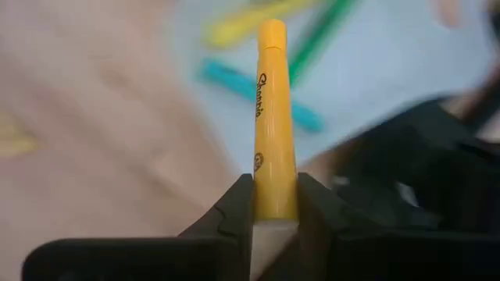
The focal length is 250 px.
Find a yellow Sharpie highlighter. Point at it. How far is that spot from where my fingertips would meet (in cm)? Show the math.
Where the fingertips would meet: at (272, 184), depth ≈ 10.9 cm
Yellow Sharpie highlighter: at (273, 117), depth ≈ 11.7 cm
Ahead = object depth - fingertip depth = 11.7 - 10.9 = 0.8 cm
Right of the fingertips ≈ 0.1 cm
Down from the fingertips ≈ -3.0 cm
Straight-line distance = √(ahead² + right² + down²) = √(0.8² + 0.1² + (-3.0)²) = 3.1 cm
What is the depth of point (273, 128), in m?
0.114
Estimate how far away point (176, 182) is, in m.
0.257
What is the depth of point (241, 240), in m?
0.061
